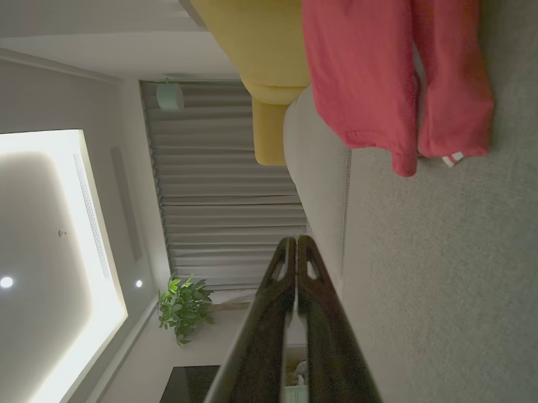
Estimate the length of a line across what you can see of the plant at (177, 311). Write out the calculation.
Physical size ≈ 59.8 cm
Opposite edges: (159, 314), (209, 307)
Size in the image = √((209 - 159)² + (314 - 307)²) = 50 px
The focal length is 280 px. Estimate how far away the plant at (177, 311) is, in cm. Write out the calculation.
Depth = focal length × physical size / size in the image = 280 × 59.8 / 50 = 334.9 cm
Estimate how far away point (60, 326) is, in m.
2.557
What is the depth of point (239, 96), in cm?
346.8
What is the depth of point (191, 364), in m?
2.978
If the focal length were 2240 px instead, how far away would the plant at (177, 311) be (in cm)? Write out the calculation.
Depth = focal length × physical size / size in the image = 2240 × 59.8 / 50 = 2679.0 cm
